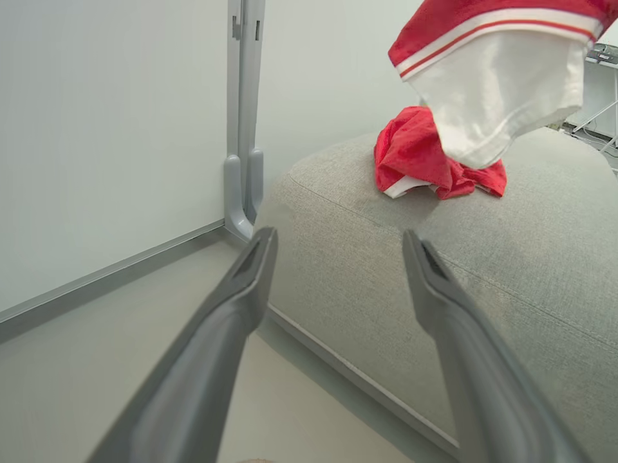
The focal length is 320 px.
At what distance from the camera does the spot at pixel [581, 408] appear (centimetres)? 27.1cm or so.
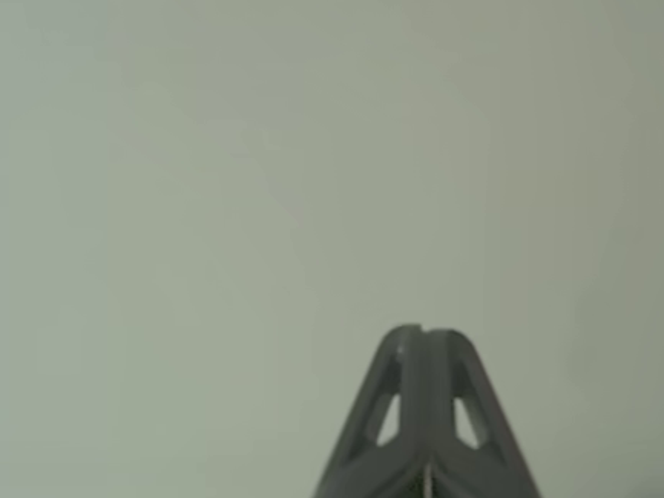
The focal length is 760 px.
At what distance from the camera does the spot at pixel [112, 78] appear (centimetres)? 61.9cm or so.
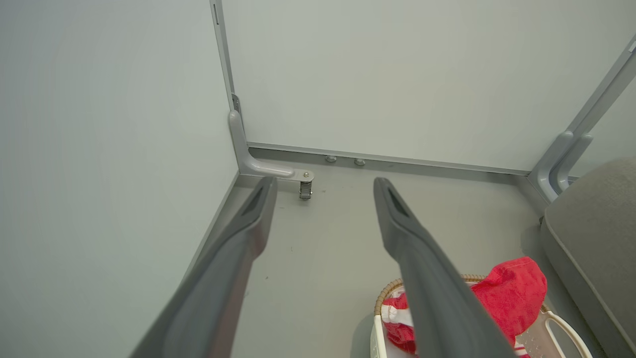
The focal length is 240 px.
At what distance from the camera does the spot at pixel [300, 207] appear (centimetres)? 59.2cm or so.
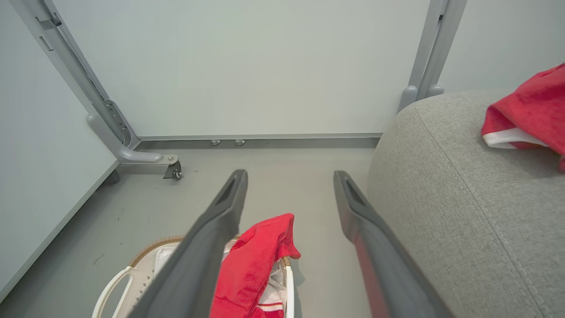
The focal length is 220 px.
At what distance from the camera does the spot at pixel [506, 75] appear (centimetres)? 56.5cm or so.
